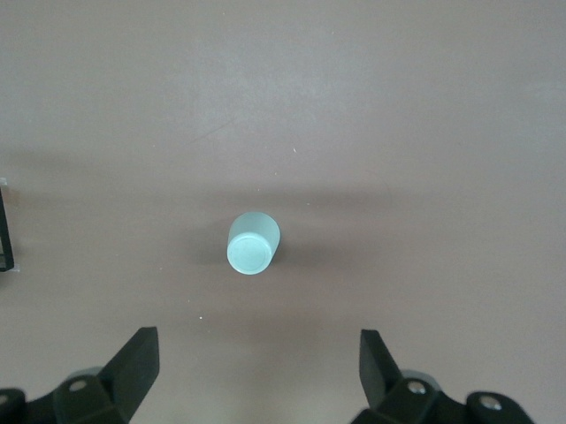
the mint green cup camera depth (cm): 42.3
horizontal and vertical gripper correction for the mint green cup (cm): left by 2.5, up by 0.1
